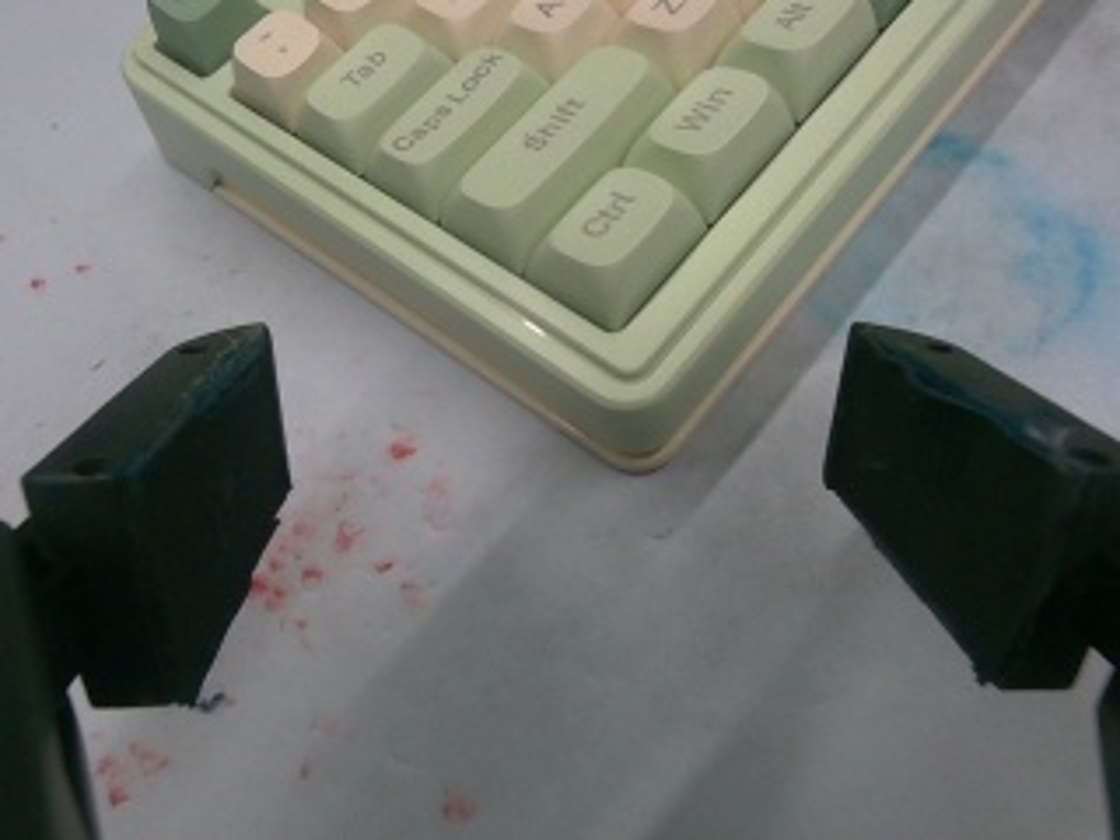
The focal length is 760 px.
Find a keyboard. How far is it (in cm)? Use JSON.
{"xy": [582, 173], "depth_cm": 11.7}
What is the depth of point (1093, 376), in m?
0.112
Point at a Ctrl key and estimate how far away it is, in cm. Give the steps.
Position in the image: (628, 232)
Opposite edges: (567, 304), (669, 183)
Size in pixels = sqrt((669 - 567)^2 + (304 - 183)^2) = 158 px
True size ≈ 2.2 cm
Distance = focal length * true size / size in pixels = 760 * 2.2 / 158 = 10.6 cm
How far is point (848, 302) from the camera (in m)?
0.127
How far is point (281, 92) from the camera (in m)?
0.137
